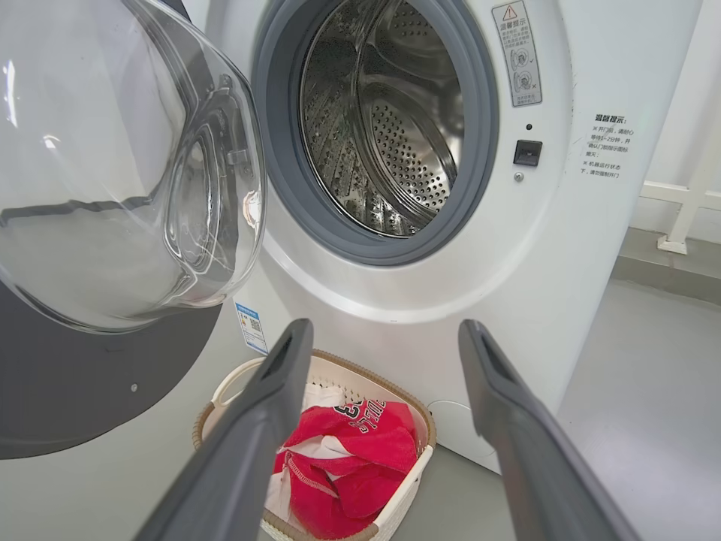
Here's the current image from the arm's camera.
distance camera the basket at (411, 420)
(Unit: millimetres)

roughly 511 mm

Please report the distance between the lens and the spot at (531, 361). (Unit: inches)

roughly 17.3 in

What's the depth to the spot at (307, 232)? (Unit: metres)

roughly 0.613 m

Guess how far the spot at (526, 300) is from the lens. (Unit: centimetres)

roughly 41.2 cm

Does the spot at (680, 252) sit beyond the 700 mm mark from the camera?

yes

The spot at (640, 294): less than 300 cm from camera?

yes

